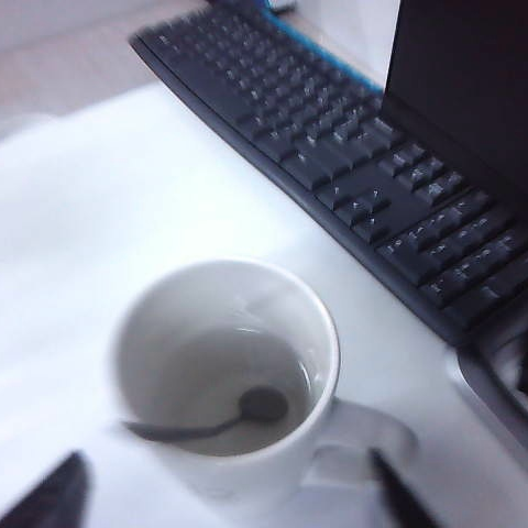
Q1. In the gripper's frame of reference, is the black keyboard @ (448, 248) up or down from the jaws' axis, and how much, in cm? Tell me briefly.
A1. The gripper should go 7.8 cm down.

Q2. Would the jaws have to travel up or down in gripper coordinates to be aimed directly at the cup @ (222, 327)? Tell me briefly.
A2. It's down in the gripper's frame.

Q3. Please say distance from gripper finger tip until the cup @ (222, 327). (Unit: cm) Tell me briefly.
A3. Around 12.7 cm to the cup @ (222, 327).

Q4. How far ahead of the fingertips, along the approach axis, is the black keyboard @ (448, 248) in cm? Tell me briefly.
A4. About 21.8 cm.

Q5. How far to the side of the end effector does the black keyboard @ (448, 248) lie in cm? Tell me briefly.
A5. Estimate: 11.5 cm right.

